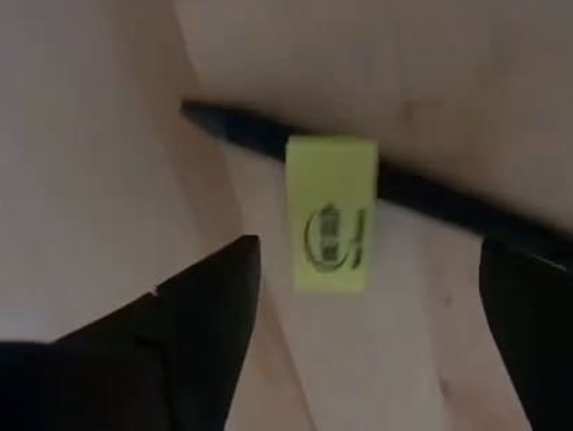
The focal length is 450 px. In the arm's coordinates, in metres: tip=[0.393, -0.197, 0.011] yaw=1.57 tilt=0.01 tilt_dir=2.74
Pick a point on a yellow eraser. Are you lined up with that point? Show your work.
Yellow eraser: at (332, 215)
Where the gripper would land: (373, 240)
Error right in the picture ≈ -0.011 m
Error up in the picture ≈ 0.008 m
Picture right, in the arm's axes = (cos(yaw), sin(yaw)) = (cos(1.57), sin(1.57)) = (0.001, 1.000)
Picture up, in the arm's axes = (-sin(yaw), cos(yaw)) = (-1.000, 0.001)
Move = error right · picture right + error up · picture up = -0.011 · (0.001, 1.000) + 0.008 · (-1.000, 0.001) = (-0.008, -0.011) m
New position = tip + move = (0.393, -0.197) + (-0.008, -0.011) = (0.385, -0.208) m
Distance to move = √((-0.008)² + (-0.011)²) = 0.014 m
Lined up (within 0.02 m)? 0.014 < 0.02, so yes
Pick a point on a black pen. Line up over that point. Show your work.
Black pen: at (446, 203)
Where the gripper would land: (373, 240)
Error right in the picture ≈ 0.021 m
Error up in the picture ≈ 0.008 m
Picture right, in the arm's axes = (cos(yaw), sin(yaw)) = (cos(1.57), sin(1.57)) = (0.001, 1.000)
Picture up, in the arm's axes = (-sin(yaw), cos(yaw)) = (-1.000, 0.001)
Move = error right · picture right + error up · picture up = 0.021 · (0.001, 1.000) + 0.008 · (-1.000, 0.001) = (-0.008, 0.021) m
New position = tip + move = (0.393, -0.197) + (-0.008, 0.021) = (0.385, -0.176) m
Distance to move = √((-0.008)² + 0.021²) = 0.022 m
Lined up to begin with (within 0.02 m)? 0.022 ≥ 0.02, so no
